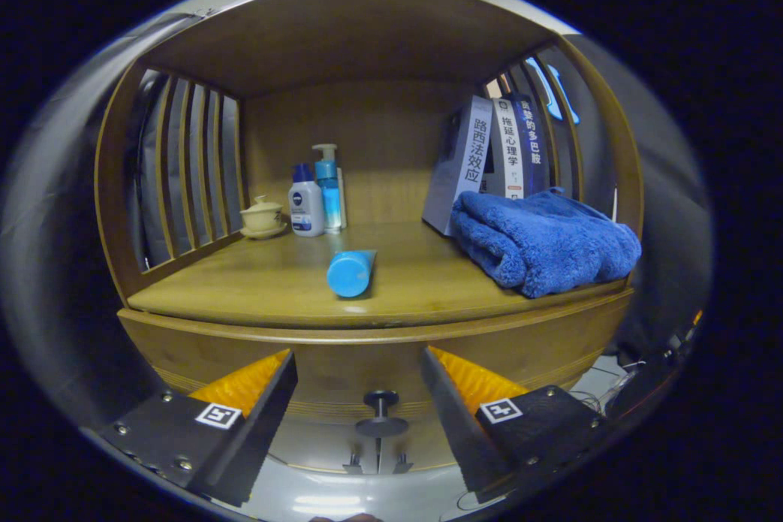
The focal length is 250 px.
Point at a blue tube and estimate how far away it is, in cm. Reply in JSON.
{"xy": [349, 271], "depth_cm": 16.8}
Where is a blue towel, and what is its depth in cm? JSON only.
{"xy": [546, 245], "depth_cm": 12.9}
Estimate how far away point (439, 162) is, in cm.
39.8
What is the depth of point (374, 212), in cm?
47.4
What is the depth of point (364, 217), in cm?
47.8
